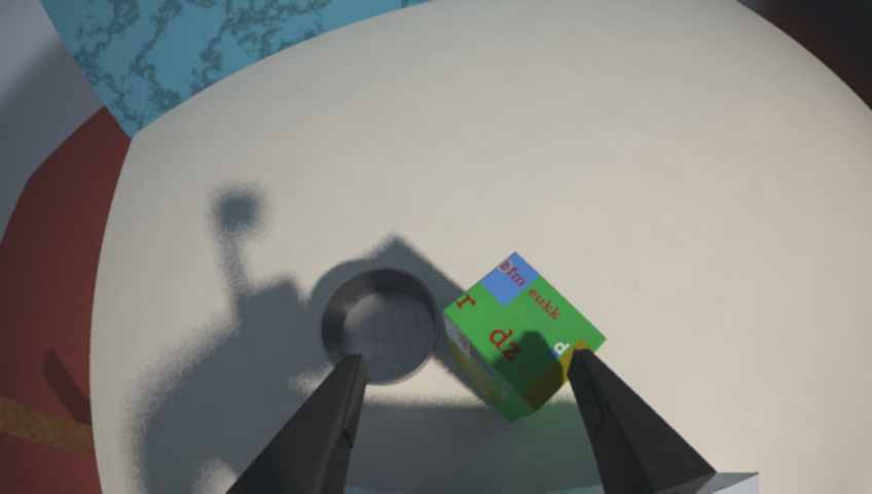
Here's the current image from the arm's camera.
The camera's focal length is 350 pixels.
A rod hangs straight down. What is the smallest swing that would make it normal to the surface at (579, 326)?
~0°
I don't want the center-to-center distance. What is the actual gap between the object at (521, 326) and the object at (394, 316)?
~1.0 centimeters
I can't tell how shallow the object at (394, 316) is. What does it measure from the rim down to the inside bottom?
~2.9 centimeters
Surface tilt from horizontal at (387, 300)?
~0°
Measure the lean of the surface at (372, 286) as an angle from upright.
~11°
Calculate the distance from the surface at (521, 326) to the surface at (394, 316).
~13.1 centimeters
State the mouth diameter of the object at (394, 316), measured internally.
~7.9 centimeters
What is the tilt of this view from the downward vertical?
~32°
